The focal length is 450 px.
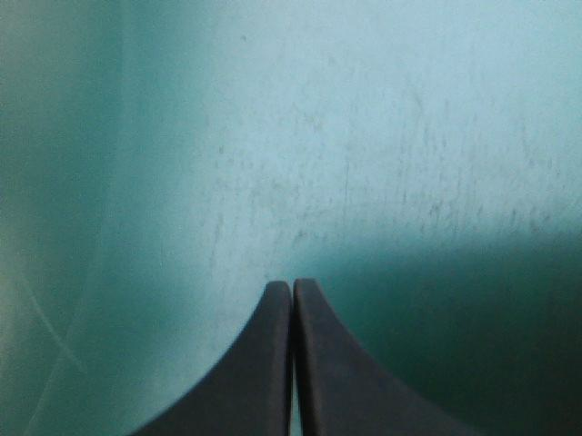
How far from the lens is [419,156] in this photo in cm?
35.2

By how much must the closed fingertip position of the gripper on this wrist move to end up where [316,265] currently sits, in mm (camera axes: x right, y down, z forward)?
(19, 18, 193)

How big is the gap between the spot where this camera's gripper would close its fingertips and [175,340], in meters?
0.183

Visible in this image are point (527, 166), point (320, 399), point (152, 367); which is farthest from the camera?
point (527, 166)

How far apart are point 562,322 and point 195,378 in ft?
0.950

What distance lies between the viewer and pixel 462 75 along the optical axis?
376 mm

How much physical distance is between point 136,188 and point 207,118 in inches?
2.65

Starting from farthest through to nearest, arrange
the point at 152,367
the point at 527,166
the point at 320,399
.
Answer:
the point at 527,166, the point at 152,367, the point at 320,399

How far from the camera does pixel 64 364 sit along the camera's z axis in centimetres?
25.9

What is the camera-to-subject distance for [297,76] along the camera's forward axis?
0.334 m

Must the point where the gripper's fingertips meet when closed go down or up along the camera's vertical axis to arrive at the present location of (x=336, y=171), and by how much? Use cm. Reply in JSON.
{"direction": "up", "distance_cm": 5.0}

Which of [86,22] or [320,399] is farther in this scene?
[86,22]

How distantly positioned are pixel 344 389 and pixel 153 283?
0.232m

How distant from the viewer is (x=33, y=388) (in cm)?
25.3

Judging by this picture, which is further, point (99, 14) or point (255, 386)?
point (99, 14)

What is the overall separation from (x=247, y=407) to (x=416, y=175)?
30.6cm

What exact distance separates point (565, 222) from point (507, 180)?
0.064 m

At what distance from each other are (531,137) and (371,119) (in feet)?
0.487

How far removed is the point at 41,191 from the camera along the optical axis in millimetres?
273

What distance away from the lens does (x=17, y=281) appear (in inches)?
10.26

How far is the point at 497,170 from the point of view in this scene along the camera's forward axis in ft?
1.215

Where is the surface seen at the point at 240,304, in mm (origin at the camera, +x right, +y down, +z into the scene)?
(-31, 71, 293)

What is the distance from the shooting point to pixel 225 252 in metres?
0.296

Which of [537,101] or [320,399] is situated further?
[537,101]

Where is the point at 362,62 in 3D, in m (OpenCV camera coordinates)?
(0.058, -0.104, 0.352)

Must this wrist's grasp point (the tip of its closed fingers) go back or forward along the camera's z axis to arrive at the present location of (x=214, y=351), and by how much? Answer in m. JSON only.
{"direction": "forward", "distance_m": 0.164}

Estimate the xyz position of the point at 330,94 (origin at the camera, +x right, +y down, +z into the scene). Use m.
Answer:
(0.032, -0.077, 0.340)
